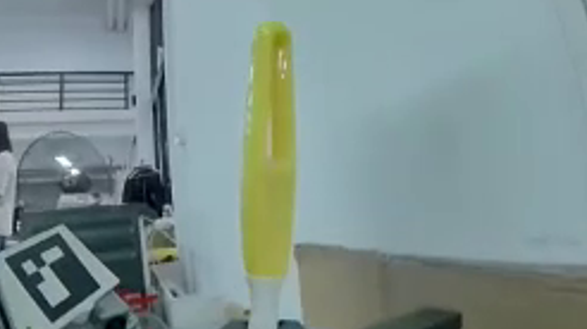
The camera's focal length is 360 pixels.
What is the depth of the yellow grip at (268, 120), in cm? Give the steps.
Physical size ≈ 8.3 cm
Opposite edges: (268, 25), (268, 277)
Size in the image = 277 - 25 = 252 px
Distance from the camera = focal length × physical size / size in the image = 360 × 8.3 / 252 = 11.9 cm
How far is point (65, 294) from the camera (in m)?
0.22
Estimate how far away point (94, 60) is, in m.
5.51
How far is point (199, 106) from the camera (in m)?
1.59
